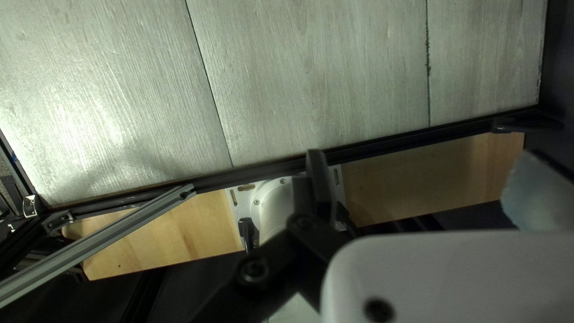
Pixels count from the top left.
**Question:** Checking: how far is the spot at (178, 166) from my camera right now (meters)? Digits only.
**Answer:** 0.499

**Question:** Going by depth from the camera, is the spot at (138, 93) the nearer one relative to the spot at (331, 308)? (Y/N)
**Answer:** N.

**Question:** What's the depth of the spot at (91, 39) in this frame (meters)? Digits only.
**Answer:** 0.421

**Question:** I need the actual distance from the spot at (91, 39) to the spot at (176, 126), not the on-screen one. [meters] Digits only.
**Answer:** 0.153

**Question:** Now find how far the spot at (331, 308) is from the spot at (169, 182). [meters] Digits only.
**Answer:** 0.477

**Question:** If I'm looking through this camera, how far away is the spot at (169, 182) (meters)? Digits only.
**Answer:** 0.509

